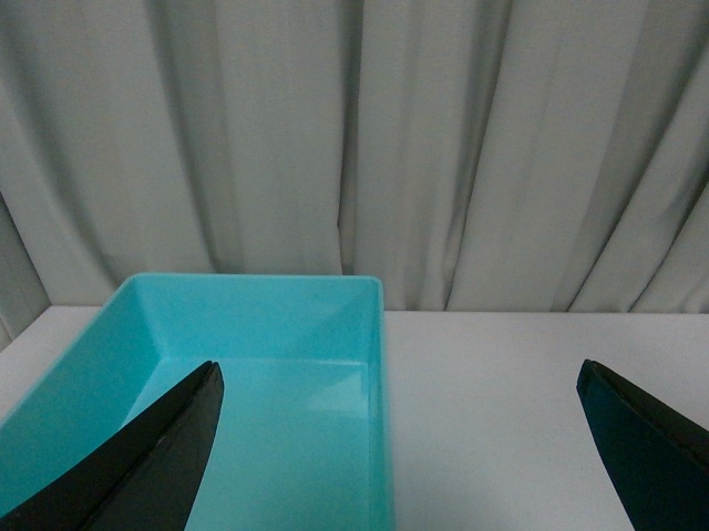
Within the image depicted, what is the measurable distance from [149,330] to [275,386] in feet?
0.454

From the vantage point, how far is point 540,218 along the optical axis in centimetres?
45.9

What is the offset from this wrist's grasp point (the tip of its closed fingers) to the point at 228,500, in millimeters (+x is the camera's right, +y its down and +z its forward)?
(-105, 154, 235)

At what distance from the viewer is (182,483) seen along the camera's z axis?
0.268ft

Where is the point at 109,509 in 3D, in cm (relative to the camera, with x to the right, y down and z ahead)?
(-3.4, 3.3, 6.1)

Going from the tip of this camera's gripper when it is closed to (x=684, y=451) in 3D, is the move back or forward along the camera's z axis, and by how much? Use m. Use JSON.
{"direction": "back", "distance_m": 0.029}

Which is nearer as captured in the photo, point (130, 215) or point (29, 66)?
point (29, 66)

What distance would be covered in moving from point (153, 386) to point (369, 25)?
38.6 cm

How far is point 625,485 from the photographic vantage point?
8.6cm

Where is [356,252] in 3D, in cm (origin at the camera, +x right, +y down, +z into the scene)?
(0.2, -2.1, 49.3)

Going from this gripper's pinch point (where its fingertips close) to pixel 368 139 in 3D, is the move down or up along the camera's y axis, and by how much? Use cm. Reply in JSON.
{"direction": "up", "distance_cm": 14.5}

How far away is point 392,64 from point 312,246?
0.199 m

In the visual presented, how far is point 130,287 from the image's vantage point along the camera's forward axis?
1.342ft

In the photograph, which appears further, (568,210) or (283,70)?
(568,210)

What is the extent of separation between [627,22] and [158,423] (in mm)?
442

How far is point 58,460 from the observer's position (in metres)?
0.315

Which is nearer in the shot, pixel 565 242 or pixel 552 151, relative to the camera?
pixel 552 151

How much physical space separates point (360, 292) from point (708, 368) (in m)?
0.379

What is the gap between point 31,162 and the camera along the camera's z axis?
0.427 meters

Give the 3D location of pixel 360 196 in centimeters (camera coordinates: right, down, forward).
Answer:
(0.7, -7.6, 44.8)

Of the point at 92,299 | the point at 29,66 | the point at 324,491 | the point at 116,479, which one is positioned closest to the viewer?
the point at 116,479

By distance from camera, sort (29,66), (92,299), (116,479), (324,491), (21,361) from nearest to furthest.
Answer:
(116,479) → (324,491) → (29,66) → (21,361) → (92,299)

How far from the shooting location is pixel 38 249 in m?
0.502

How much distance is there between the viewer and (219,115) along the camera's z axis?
41.7cm

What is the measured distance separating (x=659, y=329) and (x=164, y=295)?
55.3 centimetres

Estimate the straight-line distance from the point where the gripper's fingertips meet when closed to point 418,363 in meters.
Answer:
0.378

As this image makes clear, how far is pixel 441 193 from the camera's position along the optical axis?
0.450 m
